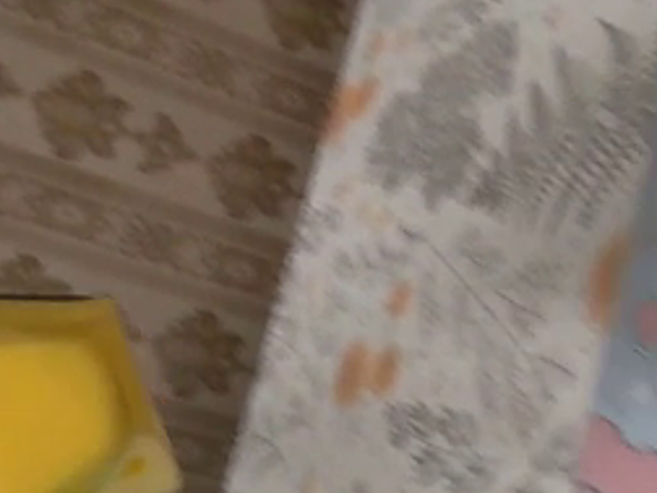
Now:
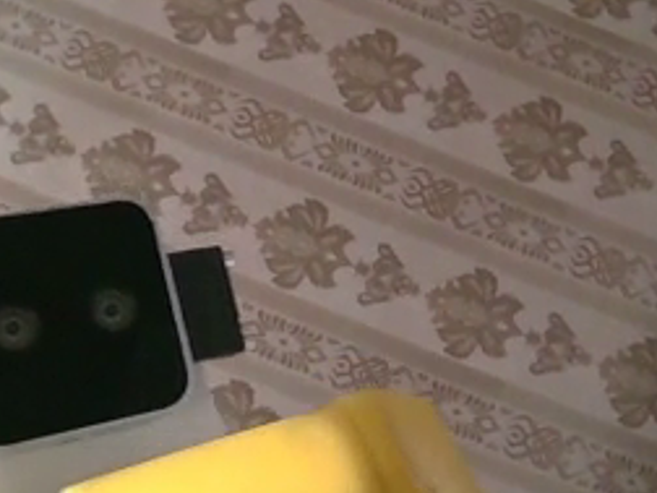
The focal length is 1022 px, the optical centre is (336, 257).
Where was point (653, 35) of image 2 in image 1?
out of view
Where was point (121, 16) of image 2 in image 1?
out of view
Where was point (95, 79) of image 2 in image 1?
out of view
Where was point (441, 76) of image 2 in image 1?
out of view
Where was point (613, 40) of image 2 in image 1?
out of view
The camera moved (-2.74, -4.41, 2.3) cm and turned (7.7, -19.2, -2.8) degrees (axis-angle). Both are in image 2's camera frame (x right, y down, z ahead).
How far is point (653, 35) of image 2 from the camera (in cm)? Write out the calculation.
In image 1: out of view, so can't triangulate
Depth: about 79.0 cm
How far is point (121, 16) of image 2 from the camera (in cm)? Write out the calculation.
In image 1: out of view, so can't triangulate
Depth: about 75.9 cm
